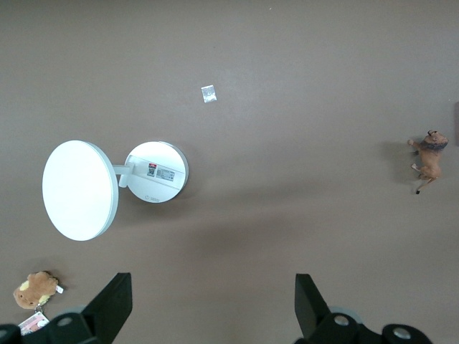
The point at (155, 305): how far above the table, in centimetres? 0.0
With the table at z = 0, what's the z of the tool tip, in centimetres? 40.2
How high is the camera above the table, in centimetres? 55.6
